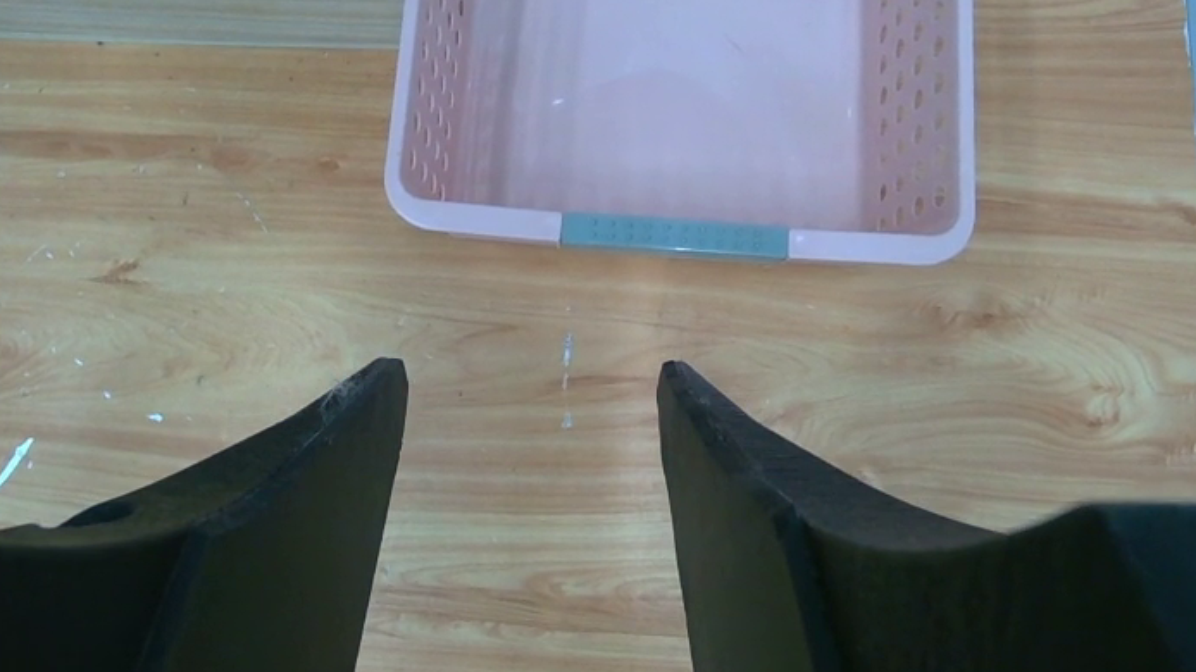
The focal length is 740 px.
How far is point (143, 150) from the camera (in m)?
0.358
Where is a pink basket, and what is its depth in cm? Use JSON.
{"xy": [686, 87], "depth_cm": 35.3}
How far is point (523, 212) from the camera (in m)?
0.261
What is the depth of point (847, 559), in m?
0.053
